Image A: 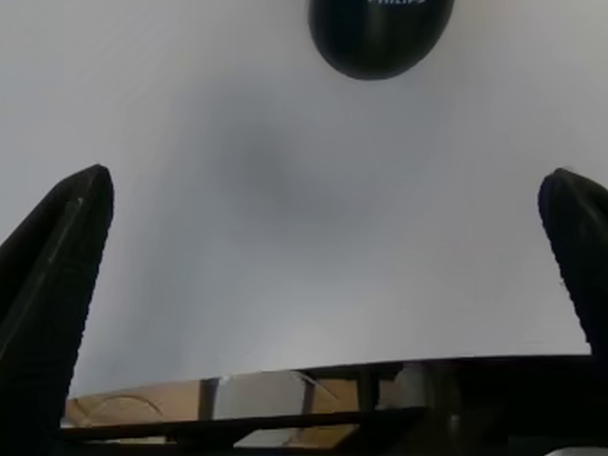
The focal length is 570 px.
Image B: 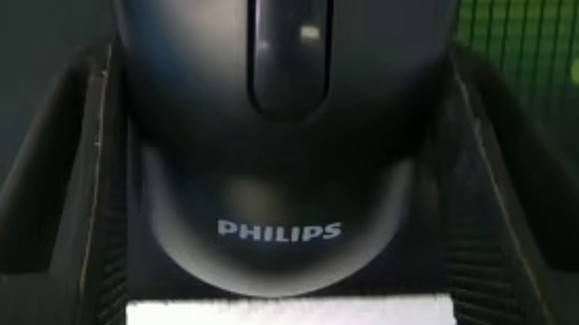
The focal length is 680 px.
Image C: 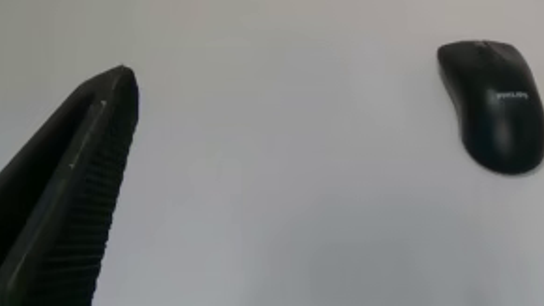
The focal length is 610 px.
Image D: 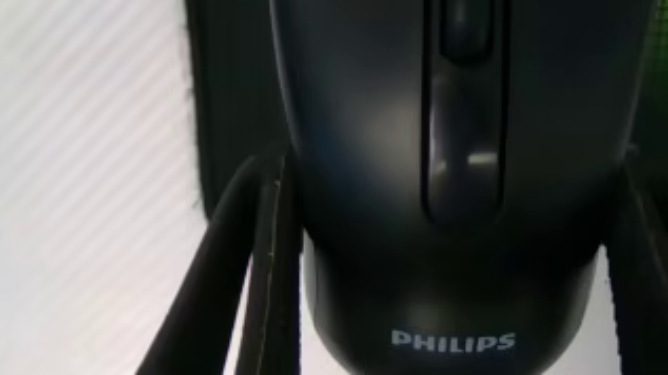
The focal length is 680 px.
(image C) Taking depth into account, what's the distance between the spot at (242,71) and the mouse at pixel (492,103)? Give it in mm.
174
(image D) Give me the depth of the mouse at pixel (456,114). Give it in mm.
95
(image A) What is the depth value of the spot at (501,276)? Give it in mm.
301
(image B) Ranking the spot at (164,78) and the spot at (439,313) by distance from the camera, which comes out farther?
spot at (439,313)
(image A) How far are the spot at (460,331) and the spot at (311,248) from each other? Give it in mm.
99
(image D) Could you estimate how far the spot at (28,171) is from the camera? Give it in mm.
210
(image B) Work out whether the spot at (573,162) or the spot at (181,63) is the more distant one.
spot at (573,162)
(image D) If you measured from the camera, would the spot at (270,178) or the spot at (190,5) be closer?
spot at (270,178)
